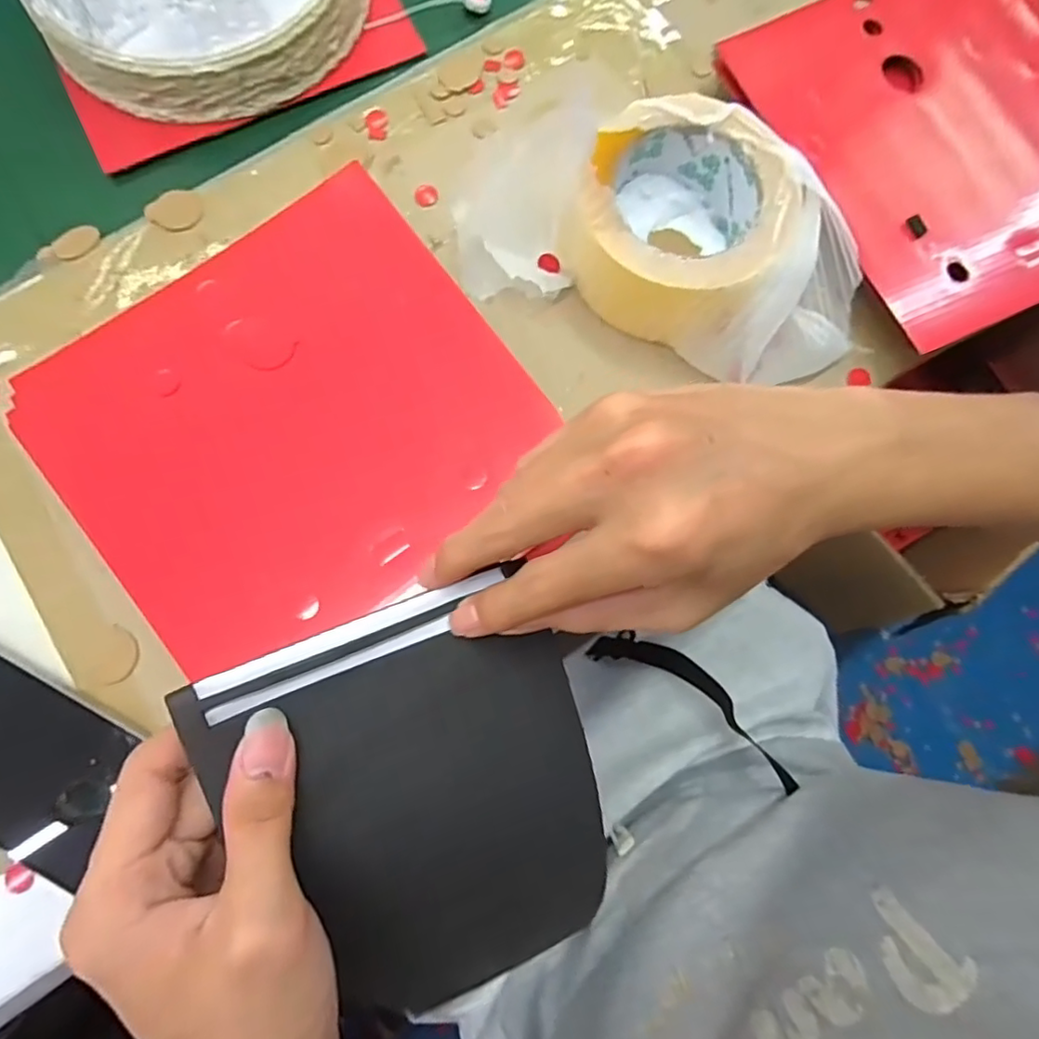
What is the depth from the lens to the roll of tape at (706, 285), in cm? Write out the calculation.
Edges: (671, 97), (671, 346)
Physical span across the line of sight ≈ 13.7 cm
Apparent span = 346 - 97 = 249 px
Focal length ≈ 590 px
Depth = focal length × physical span / apparent span = 590 × 13.7 / 249 = 32.5 cm
